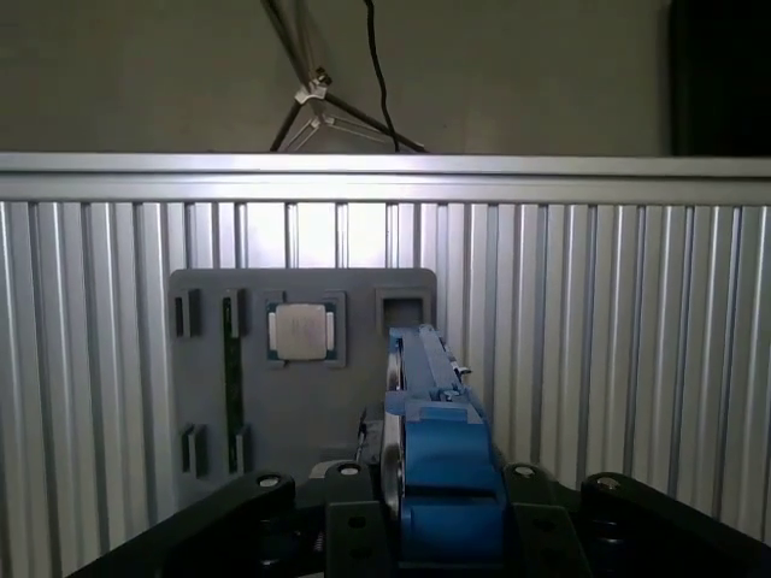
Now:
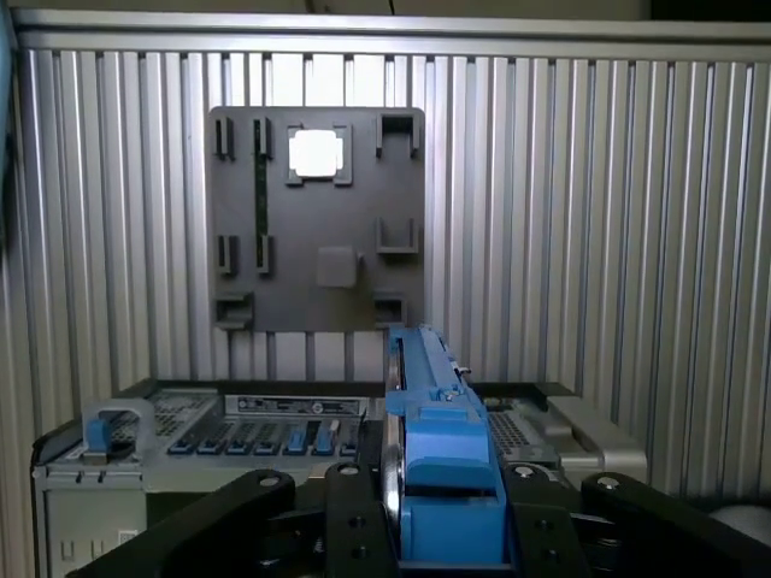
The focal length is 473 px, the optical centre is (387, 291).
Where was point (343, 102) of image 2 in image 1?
[336, 262]
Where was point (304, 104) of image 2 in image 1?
[287, 264]
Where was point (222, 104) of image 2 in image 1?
[186, 265]
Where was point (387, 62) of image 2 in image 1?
[389, 208]
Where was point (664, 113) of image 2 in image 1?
[732, 268]
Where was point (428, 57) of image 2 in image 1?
[441, 203]
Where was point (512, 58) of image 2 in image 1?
[545, 203]
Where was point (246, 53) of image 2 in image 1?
[214, 202]
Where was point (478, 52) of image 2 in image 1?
[504, 197]
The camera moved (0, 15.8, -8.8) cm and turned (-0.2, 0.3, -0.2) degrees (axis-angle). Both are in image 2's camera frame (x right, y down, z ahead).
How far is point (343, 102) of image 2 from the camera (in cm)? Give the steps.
Match in image 1: (336, 262)
Lens distortion: small
With the camera's turn undone = (336, 262) rotated by (0.2, -0.3, 0.2) degrees = (334, 260)
Shift in y = 260 - 102 = 158 px
Pixels from centre = 260 - 291 = -31 px
Depth = (focal length × move down - pixels from centre × move ahead) / shift = (473 × 15.8 - (-31) × (-8.8)) / 158 = (7473.4 - 272.8) / 158 = 7200.6 / 158 = 45.6 cm
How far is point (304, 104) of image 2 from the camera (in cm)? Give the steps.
Match in image 1: (287, 264)
Lens distortion: small
With the camera's turn undone = (287, 264) rotated by (0.2, -0.3, 0.2) degrees = (284, 262)
Shift in y = 262 - 104 = 158 px
Pixels from centre = 262 - 291 = -29 px
Depth = (focal length × move down - pixels from centre × move ahead) / shift = (473 × 15.8 - (-29) × (-8.8)) / 158 = (7473.4 - 255.2) / 158 = 7218.2 / 158 = 45.7 cm
